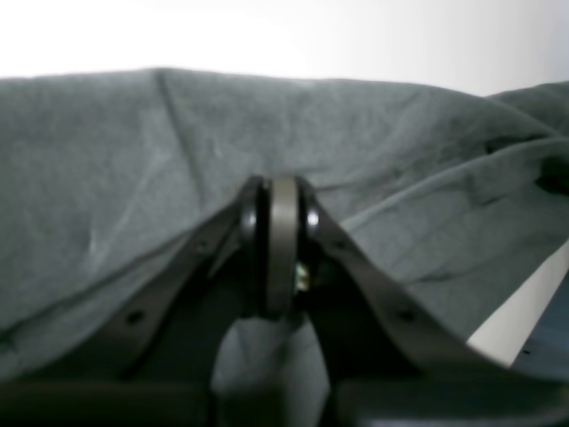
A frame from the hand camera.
Can you tell me whether point (69,183) or point (310,150) is closer to the camera?
Answer: point (69,183)
Tell which is farther away: point (326,124) or point (151,31).
Answer: point (326,124)
Estimate depth: point (518,86). In cm, please. Leave out the unit.
Answer: 24.5
Which one is less deep in the scene, point (338,261) or point (3,406)?
Answer: point (3,406)
distance point (518,86) and point (338,261)
In cm, please. Leave out the unit.
Answer: 25.3
how far is it point (3,406) to point (310,150)
In cm, please. Leave out the unit.
Answer: 12.0
Calculate the distance from point (326,124) to point (69,183). In cm, please. Leave out the unit.
Answer: 9.8
